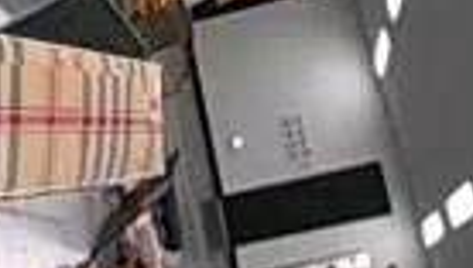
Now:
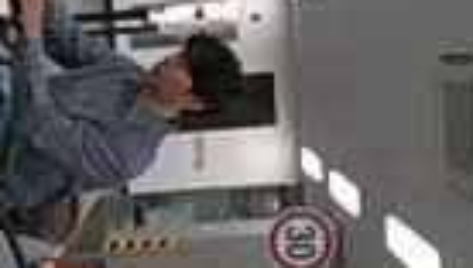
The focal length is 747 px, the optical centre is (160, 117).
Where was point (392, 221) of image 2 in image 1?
out of view
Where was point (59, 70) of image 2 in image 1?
out of view
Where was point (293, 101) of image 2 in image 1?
out of view
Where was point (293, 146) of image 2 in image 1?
out of view
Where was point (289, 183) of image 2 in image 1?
out of view
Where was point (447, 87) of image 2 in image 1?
out of view
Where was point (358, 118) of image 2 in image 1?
out of view
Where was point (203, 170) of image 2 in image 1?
out of view
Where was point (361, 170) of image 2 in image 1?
out of view
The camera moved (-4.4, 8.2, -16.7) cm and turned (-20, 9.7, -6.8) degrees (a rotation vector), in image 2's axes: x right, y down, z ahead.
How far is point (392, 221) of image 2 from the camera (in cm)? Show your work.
In image 1: out of view, so can't triangulate
Depth by eye: about 572.4 cm
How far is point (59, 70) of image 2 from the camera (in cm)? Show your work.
In image 1: out of view, so can't triangulate
Depth by eye: about 221.5 cm
